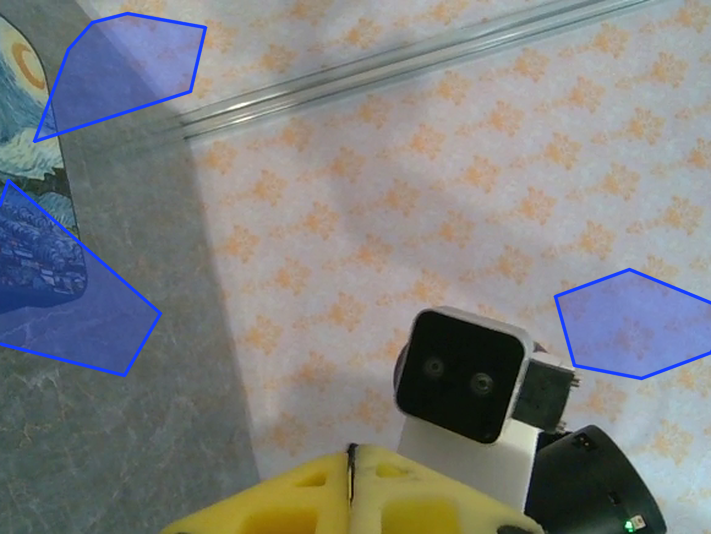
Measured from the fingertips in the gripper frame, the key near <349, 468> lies 0.2 centimeters left, 1.1 centimeters up and 0.9 centimeters back.
